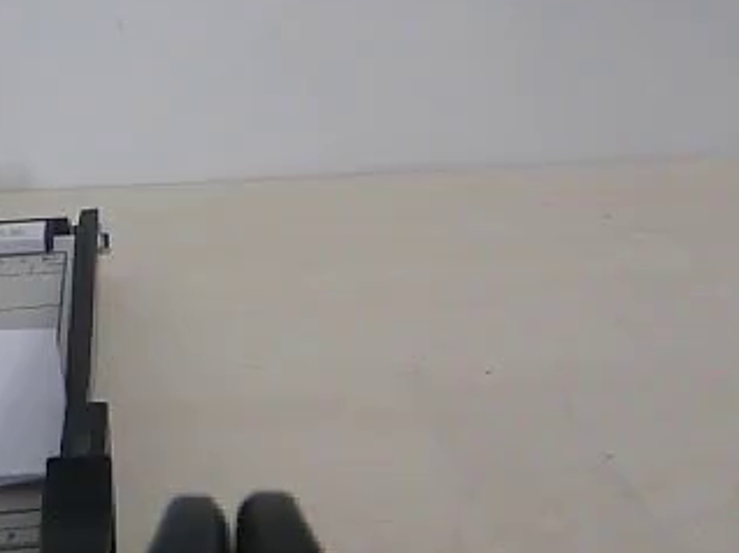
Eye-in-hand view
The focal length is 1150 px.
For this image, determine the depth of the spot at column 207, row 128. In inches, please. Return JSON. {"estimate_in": 26.6}
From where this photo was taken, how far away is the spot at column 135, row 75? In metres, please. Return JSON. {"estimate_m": 0.652}
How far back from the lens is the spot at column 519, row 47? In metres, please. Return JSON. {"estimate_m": 0.682}
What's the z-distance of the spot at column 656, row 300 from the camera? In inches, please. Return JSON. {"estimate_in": 22.9}
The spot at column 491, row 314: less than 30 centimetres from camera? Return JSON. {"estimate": false}
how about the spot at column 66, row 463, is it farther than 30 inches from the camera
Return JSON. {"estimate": false}
